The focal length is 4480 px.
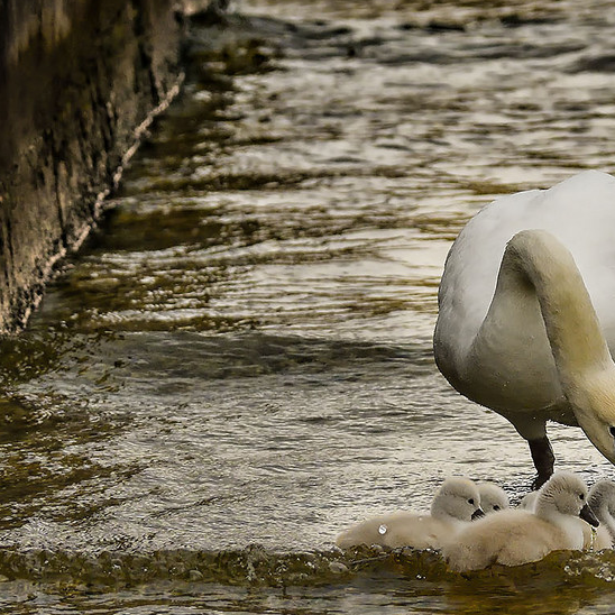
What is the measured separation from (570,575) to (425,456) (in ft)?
6.28

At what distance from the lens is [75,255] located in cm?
1770

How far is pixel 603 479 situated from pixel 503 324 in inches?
18.7

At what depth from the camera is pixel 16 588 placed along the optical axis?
11123 millimetres

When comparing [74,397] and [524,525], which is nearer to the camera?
[524,525]

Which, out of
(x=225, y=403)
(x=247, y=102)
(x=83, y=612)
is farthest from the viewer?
(x=247, y=102)

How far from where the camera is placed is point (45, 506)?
477 inches

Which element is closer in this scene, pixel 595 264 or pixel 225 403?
pixel 595 264

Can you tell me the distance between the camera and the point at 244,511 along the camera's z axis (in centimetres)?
1196

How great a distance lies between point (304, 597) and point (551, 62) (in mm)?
12805

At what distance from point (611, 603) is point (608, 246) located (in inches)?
55.5

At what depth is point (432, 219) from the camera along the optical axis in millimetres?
18023

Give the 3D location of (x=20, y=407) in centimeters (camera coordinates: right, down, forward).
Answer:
(-89, 31, 1391)

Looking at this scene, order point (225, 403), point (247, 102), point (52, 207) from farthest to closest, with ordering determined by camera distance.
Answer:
point (247, 102) → point (52, 207) → point (225, 403)

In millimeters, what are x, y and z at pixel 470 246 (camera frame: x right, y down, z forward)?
(447, -167, 12247)

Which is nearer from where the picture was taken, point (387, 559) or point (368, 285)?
point (387, 559)

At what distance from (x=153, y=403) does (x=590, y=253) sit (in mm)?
2524

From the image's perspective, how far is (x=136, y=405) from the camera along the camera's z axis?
1393 centimetres

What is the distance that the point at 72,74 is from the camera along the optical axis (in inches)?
734

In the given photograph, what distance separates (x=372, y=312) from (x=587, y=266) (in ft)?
13.1

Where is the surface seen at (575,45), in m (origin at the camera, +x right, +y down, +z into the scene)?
(1.44, -1.41, 24.18)

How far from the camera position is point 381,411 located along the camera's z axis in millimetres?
13741

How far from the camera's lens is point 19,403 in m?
14.0
